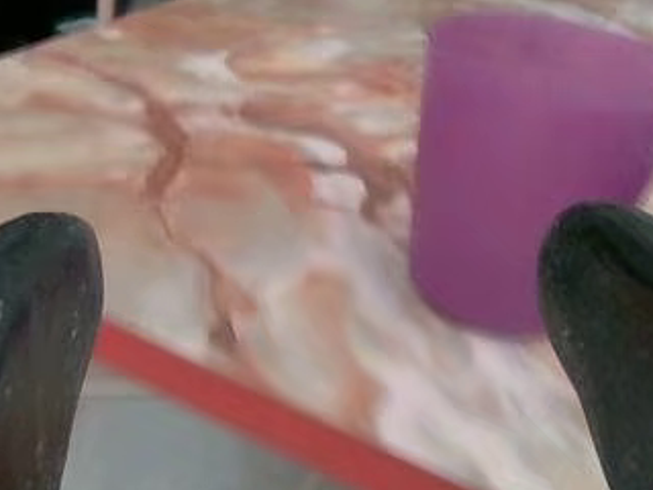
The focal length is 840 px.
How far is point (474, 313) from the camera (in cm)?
23.9
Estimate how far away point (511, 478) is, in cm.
19.6
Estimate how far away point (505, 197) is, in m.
0.21
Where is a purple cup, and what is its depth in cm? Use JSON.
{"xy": [531, 168], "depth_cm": 20.8}
